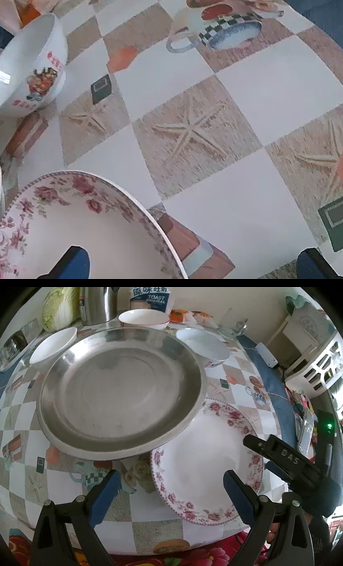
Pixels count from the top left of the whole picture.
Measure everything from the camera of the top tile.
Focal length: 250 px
sensor-to-checked tablecloth at column 227, row 131 distance:
5.7 inches.
distance the checked tablecloth at column 227, row 131 to pixel column 322, row 202:
2.6 inches.
pixel column 60, row 183 depth value:
5.8 inches.
